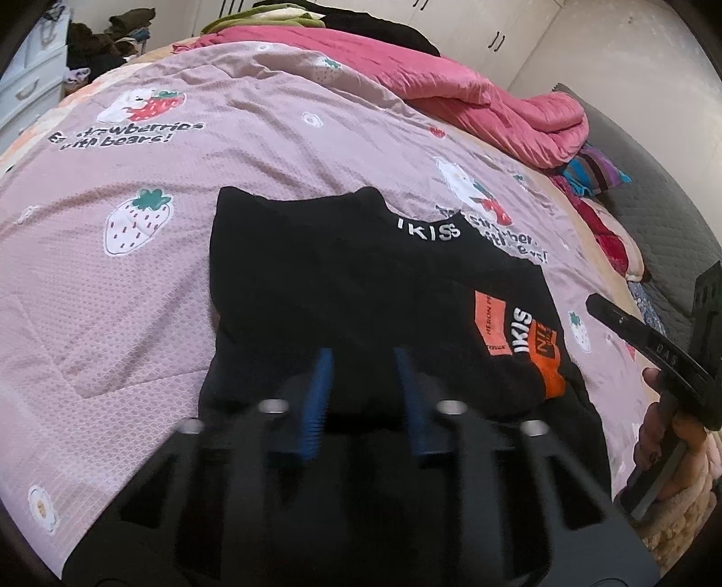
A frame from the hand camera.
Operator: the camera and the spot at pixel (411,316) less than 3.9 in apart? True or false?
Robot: False.
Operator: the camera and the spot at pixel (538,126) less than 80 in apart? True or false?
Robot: True.
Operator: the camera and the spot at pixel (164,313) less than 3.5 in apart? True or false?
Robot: False.
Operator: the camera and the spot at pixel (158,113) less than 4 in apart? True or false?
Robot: False.
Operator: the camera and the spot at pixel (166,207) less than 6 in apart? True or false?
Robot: False.
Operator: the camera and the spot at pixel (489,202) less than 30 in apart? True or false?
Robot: True.
